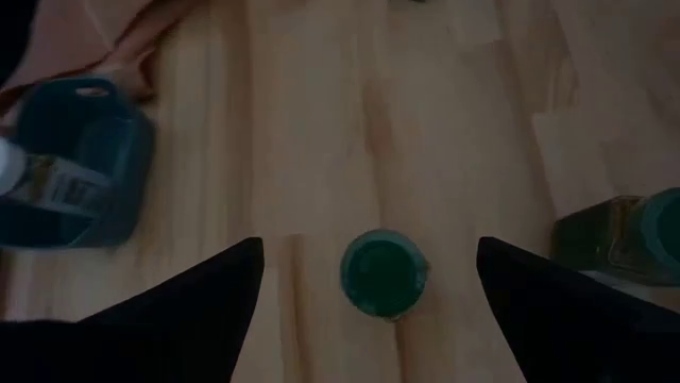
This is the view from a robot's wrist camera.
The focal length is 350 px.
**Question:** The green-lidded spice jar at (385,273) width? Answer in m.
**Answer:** 0.045 m

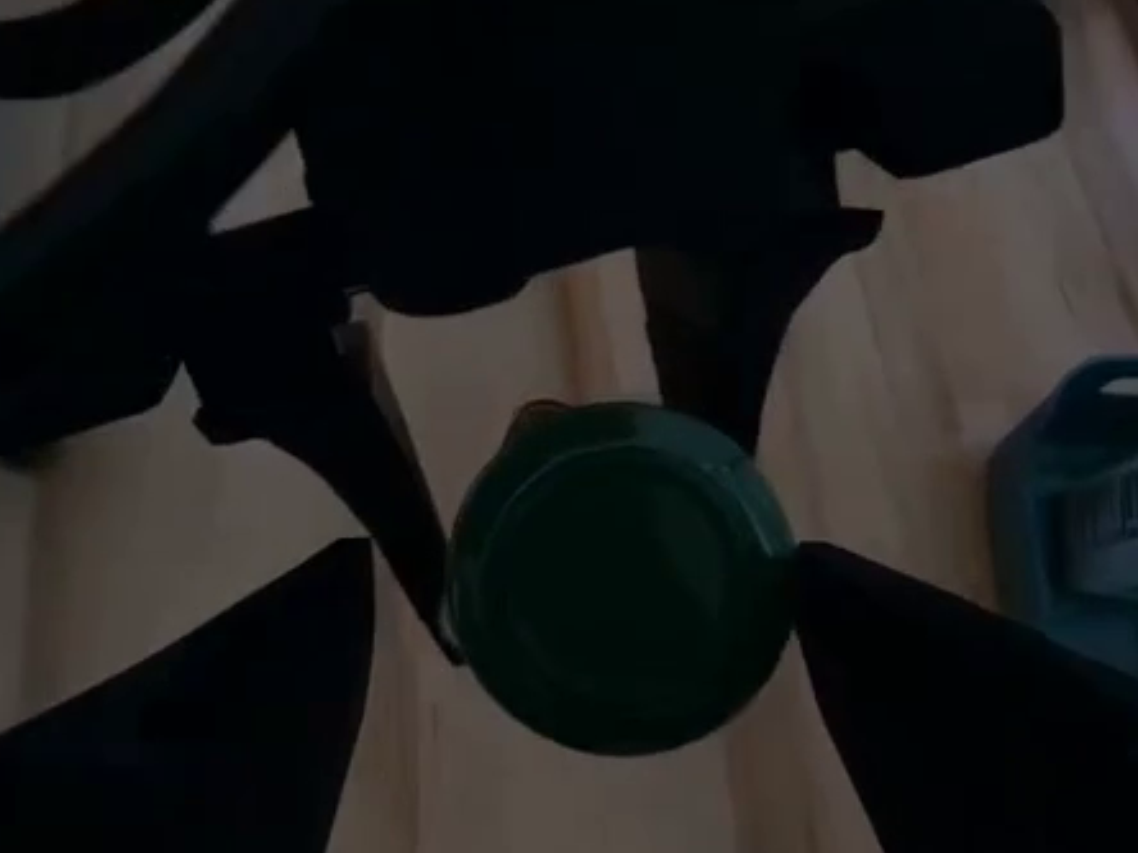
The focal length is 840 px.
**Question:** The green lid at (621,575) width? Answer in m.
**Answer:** 0.044 m

